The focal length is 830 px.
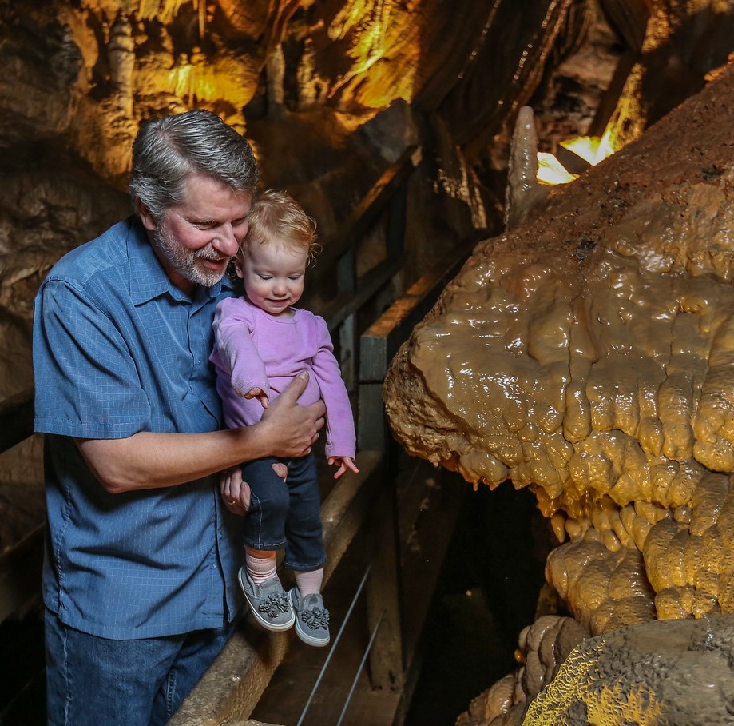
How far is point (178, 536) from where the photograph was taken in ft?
6.33

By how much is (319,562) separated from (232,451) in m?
0.51

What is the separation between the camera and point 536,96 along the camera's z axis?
848 cm

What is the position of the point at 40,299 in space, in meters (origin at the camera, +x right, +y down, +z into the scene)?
(-0.67, -0.13, 1.70)

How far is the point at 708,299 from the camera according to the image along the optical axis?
7.26 ft

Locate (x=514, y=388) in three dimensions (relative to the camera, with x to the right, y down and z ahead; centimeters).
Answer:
(40, 7, 222)

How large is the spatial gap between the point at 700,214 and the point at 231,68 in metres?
4.46

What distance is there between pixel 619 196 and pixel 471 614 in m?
2.99

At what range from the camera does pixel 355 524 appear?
2928 millimetres

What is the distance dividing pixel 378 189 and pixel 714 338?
3.27 m

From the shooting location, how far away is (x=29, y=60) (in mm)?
4602

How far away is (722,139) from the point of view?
2598 millimetres

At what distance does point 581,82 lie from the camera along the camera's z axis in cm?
834

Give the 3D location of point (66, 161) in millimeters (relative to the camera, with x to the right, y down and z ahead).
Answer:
(-1801, -1209, 4969)

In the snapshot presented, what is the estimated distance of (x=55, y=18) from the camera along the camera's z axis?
15.3 ft

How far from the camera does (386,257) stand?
5.50m

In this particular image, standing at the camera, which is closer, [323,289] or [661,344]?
[661,344]

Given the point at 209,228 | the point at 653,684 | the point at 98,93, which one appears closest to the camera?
the point at 653,684

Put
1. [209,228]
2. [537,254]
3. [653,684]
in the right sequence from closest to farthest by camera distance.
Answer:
[653,684], [209,228], [537,254]

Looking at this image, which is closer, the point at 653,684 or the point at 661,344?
the point at 653,684

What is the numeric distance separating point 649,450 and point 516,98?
6.33m

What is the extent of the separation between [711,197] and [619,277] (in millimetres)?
347

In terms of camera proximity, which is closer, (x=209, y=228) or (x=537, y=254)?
(x=209, y=228)
